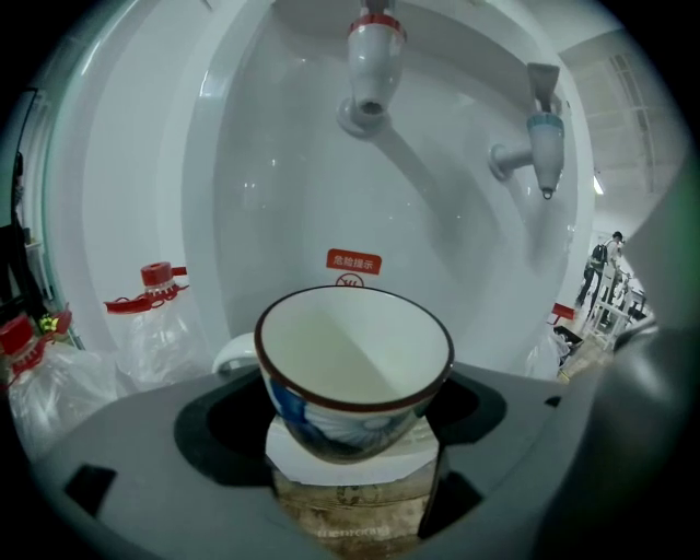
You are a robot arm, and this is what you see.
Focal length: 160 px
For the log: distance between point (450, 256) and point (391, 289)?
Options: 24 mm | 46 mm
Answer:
46 mm
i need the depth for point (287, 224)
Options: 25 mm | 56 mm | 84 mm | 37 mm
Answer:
84 mm
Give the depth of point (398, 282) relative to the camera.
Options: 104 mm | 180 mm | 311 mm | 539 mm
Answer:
104 mm
